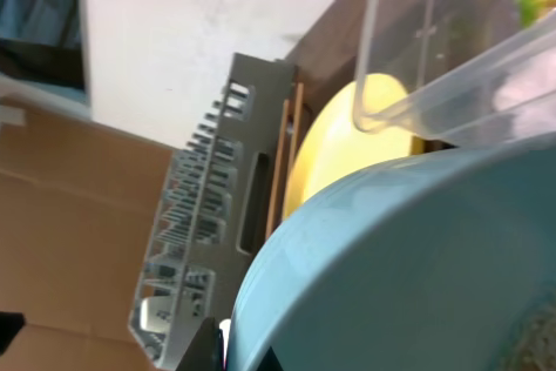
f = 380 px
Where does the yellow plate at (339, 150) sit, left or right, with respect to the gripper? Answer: Right
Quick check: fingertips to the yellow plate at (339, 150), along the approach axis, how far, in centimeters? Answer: 29.5 cm
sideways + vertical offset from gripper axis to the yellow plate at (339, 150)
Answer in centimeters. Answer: 11.1 cm to the right, 3.2 cm down
